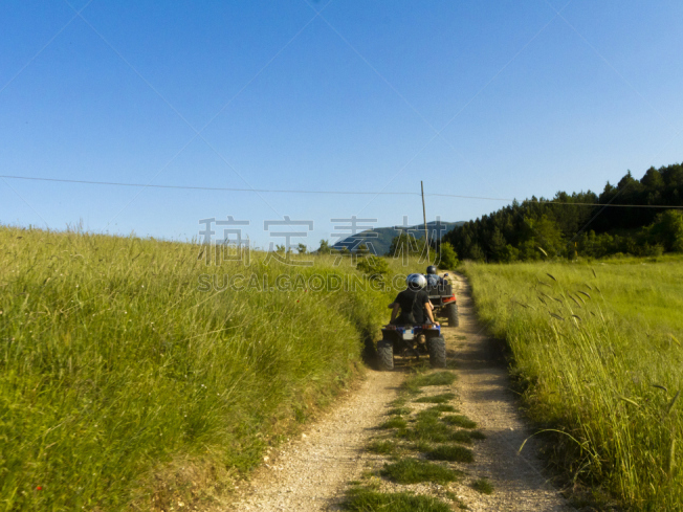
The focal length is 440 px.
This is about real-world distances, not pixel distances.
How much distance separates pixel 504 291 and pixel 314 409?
41.0ft

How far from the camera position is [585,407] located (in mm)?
3945

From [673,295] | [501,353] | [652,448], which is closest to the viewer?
[652,448]

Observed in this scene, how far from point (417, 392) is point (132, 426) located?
4.54m

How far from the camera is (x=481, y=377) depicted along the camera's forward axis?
7.25 m

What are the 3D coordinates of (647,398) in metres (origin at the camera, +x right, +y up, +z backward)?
(2.48, -1.16, -3.67)

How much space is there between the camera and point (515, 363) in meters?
7.26

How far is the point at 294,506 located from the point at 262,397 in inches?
52.1

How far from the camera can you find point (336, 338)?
7.29 meters

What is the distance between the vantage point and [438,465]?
3.86 meters

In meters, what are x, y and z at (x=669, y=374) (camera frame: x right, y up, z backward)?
(2.93, -1.06, -4.06)

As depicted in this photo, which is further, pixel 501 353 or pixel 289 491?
pixel 501 353

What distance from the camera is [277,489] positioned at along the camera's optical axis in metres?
3.56

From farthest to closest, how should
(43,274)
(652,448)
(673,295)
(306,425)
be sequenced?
(673,295) → (306,425) → (43,274) → (652,448)

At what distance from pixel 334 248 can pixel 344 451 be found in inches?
628

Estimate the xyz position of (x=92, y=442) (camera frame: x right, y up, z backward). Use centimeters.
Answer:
(-142, -107, -243)

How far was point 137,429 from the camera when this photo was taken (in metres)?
2.77

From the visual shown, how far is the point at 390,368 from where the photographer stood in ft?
27.1

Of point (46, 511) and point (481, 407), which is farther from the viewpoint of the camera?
point (481, 407)

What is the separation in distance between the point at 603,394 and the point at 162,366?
3.65 metres

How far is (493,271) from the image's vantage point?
32458 mm

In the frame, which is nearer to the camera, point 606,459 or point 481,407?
point 606,459

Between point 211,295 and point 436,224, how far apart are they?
31.7m
